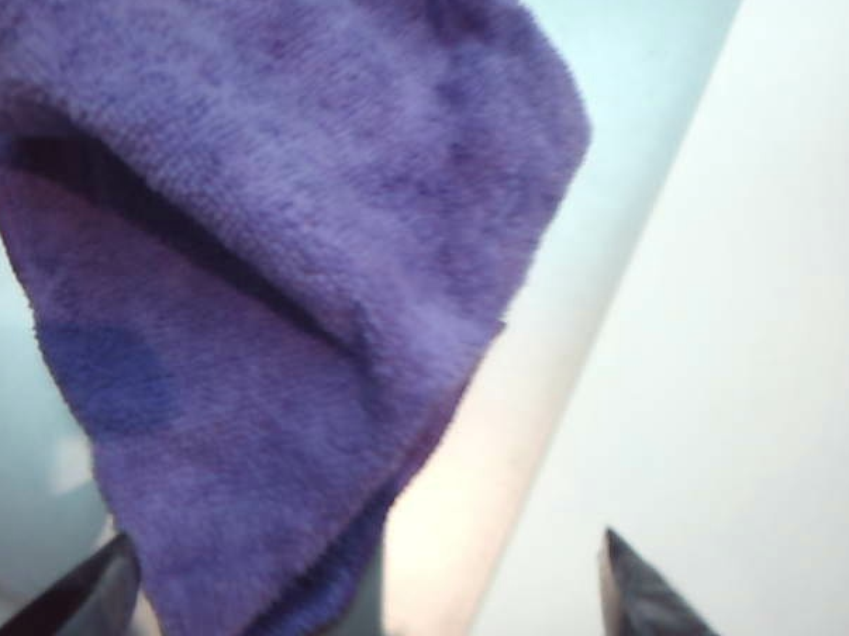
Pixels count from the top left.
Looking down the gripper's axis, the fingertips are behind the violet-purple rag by 0.06 m.
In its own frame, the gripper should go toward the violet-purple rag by 0.02 m left and 0.04 m up.
